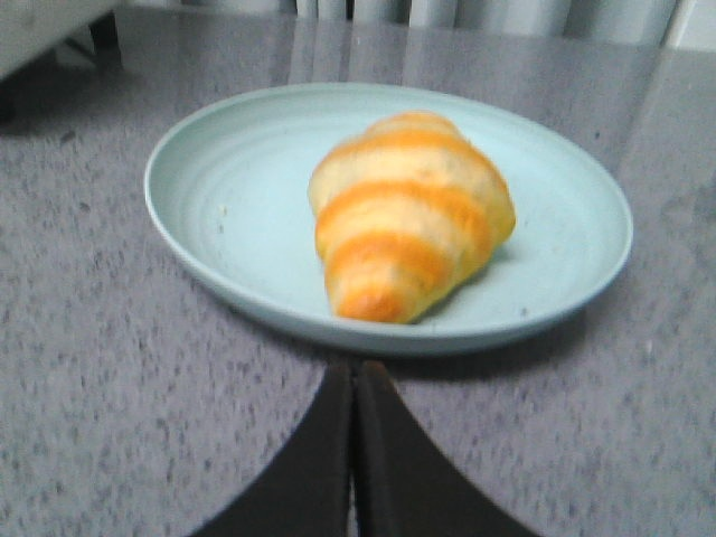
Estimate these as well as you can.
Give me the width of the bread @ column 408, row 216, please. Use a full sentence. The bread @ column 408, row 216 measures 7.7 cm across.
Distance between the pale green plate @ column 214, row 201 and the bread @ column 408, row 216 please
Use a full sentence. The distance of the pale green plate @ column 214, row 201 from the bread @ column 408, row 216 is about 10.5 cm.
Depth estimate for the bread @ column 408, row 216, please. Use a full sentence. Relative to the camera, the bread @ column 408, row 216 sits at a depth of 19.3 cm.
